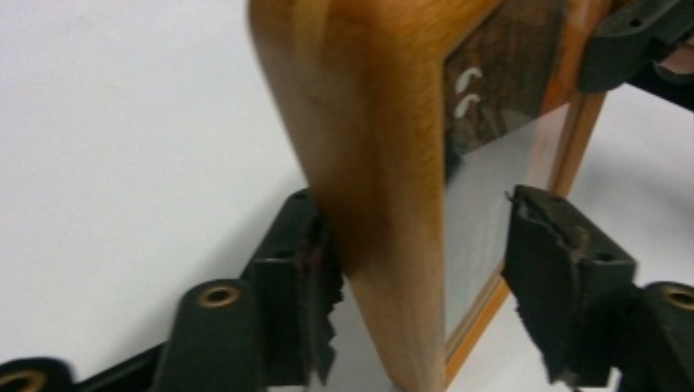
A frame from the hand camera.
- the spot at (362, 386) observed depth (millimetres): 179
- the spot at (629, 44) / the spot at (159, 226) distance (millimetres): 204
- distance from camera to the spot at (575, 343) (millimetres): 73
- straight-line distance the spot at (362, 386) to the spot at (436, 255) (millimetres): 121
- farther item, the spot at (629, 44) vs the spot at (159, 226): spot at (159, 226)
- the spot at (350, 386) depth (from camera) (millimetres): 178
- estimated 3D distance, the spot at (575, 343) to the spot at (350, 386) (millimetres): 123
- more distant of the spot at (436, 255) / the spot at (31, 345): spot at (31, 345)
